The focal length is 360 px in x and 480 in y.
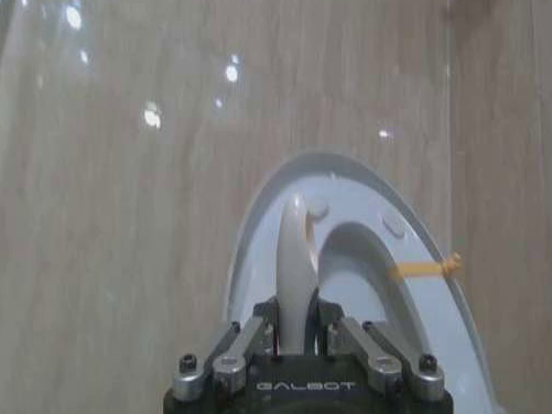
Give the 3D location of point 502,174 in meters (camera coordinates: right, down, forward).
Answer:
(0.540, -0.058, 0.848)

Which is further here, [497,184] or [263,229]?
[497,184]

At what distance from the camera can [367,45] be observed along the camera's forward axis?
0.953 m

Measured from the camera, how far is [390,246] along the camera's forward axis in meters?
0.524

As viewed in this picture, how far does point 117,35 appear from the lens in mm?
740

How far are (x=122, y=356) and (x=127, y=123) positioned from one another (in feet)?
1.067

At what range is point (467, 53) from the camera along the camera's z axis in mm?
1012

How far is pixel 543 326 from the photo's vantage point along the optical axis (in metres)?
0.704

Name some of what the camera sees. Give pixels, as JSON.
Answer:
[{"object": "white handle", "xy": [295, 247]}]

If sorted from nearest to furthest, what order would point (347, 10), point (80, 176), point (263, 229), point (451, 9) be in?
point (263, 229)
point (80, 176)
point (347, 10)
point (451, 9)

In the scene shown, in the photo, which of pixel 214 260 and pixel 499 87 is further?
pixel 499 87

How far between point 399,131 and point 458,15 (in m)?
0.400

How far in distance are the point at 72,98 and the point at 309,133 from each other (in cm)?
48.5

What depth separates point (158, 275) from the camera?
2.138 ft

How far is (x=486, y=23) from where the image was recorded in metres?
0.963

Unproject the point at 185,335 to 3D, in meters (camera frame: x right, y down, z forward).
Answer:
(-0.163, 0.171, 0.643)

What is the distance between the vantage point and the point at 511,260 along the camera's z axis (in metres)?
0.793

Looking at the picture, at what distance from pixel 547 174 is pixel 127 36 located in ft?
2.968
